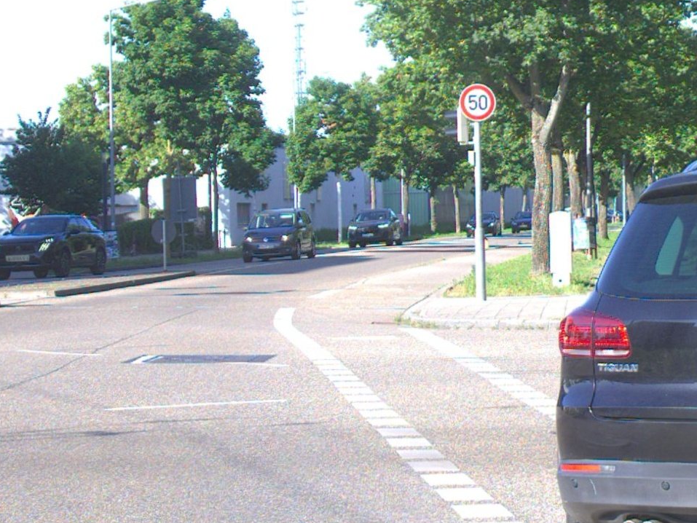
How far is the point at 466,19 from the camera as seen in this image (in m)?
49.6

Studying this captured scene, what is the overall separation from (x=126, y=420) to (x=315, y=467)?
327 cm

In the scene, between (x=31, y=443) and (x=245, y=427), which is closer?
(x=31, y=443)

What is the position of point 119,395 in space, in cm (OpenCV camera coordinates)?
(-175, 102, 1922)

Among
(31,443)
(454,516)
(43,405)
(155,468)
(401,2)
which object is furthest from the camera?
(401,2)

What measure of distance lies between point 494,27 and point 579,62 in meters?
4.12

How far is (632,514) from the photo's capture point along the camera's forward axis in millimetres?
8356

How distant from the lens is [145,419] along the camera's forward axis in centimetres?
1716

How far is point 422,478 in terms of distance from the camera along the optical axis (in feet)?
44.6

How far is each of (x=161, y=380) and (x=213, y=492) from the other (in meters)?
7.63

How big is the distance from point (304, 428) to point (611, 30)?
35.4 meters

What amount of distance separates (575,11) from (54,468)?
116ft

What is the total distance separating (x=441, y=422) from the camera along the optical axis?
16.8m

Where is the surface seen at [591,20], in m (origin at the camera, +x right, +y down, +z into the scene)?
(4.76, -4.69, 48.61)

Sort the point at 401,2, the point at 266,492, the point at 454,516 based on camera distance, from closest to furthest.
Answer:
the point at 454,516 → the point at 266,492 → the point at 401,2

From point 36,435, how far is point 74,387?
11.9 ft

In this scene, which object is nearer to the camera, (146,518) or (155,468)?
(146,518)

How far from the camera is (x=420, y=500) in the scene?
41.3ft

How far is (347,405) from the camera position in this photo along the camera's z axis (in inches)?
720

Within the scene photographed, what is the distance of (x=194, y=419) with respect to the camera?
17.0m

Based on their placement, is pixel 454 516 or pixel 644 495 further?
pixel 454 516

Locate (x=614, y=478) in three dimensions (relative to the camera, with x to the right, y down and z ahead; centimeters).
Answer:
(90, 73, 846)

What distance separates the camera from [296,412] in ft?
57.8
